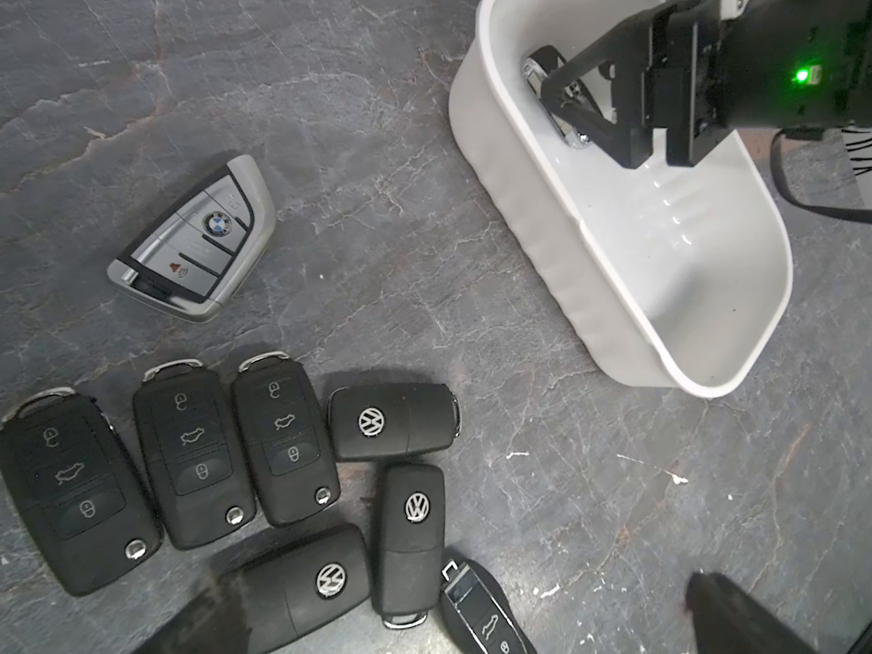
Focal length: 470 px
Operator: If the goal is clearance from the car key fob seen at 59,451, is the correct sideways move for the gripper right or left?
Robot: right
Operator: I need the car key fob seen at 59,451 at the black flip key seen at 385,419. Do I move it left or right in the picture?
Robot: right
